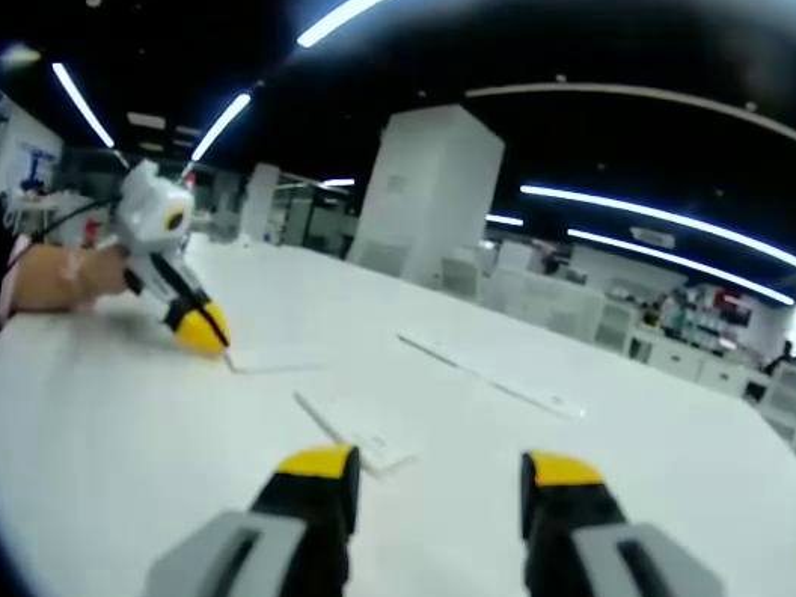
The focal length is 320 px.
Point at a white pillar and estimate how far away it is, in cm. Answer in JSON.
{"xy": [428, 198], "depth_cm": 295.4}
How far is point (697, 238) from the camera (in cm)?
337.8
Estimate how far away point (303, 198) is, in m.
4.773
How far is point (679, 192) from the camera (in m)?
3.160
